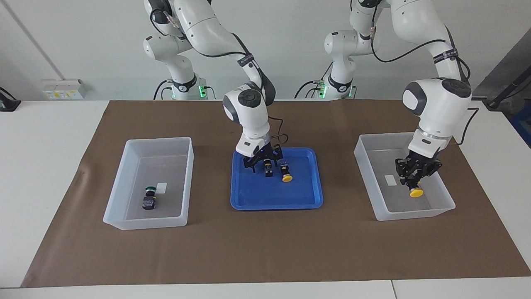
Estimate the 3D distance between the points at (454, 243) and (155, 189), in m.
1.067
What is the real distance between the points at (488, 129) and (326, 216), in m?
0.919
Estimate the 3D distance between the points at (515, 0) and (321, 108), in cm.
145.3
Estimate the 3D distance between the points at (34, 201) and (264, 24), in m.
1.430
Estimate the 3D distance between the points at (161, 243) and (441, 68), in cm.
103.5
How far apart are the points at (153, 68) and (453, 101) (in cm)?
178.3
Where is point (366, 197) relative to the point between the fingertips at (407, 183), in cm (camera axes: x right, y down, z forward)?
-10.2, 6.4, 9.9
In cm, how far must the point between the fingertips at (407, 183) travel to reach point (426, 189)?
18.4
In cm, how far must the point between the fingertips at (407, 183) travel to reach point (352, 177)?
20.2
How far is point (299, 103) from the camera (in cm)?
125.0
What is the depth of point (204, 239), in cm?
85.3
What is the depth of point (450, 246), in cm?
86.0
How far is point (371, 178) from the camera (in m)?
0.915
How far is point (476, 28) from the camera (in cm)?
166.5
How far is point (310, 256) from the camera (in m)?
0.829
